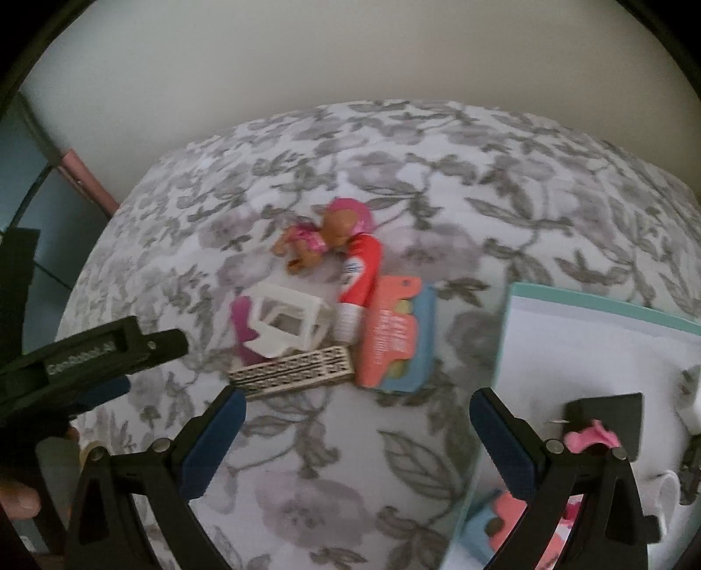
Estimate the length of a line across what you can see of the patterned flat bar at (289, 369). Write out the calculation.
Physical size ≈ 2.1 cm
Endpoints: (287, 356), (294, 390)
Size in the image = √((294 − 287)² + (390 − 356)²) = 35 px
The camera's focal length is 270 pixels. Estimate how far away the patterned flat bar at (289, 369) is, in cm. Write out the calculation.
Distance from the camera = focal length × physical size / size in the image = 270 × 2.1 / 35 = 16.2 cm
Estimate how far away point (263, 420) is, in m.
0.167
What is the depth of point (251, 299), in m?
0.203
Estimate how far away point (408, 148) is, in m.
0.249
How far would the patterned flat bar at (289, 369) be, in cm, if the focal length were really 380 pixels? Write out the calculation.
Distance from the camera = focal length × physical size / size in the image = 380 × 2.1 / 35 = 22.8 cm
